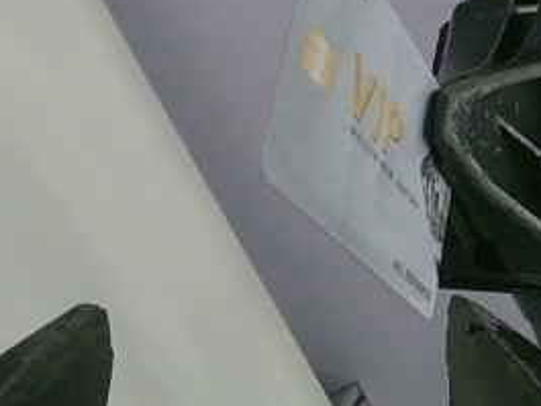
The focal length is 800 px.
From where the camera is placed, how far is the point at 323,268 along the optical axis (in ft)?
2.792

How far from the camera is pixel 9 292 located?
19.26 inches

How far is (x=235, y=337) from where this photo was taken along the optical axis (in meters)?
0.697

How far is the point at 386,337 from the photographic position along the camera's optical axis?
33.35 inches

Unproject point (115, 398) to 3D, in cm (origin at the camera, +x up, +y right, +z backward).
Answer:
(-13.0, -10.2, -52.4)

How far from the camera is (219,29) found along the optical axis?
2.753ft

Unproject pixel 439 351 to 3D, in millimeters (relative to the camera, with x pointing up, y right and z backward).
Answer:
(-156, 177, -833)

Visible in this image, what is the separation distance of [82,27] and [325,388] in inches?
17.99

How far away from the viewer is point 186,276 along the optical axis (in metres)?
0.680

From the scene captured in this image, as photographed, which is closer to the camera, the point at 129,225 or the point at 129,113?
the point at 129,225

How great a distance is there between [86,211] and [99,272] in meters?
0.053

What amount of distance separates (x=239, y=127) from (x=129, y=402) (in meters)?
0.387

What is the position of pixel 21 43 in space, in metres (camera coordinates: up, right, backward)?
(0.128, -0.201, -0.644)

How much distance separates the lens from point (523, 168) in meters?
0.226

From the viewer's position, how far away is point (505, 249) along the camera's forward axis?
0.225m

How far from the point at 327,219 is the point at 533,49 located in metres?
0.136

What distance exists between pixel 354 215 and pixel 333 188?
1.0 cm

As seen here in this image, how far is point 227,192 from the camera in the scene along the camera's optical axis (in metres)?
0.866

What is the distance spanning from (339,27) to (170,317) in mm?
504
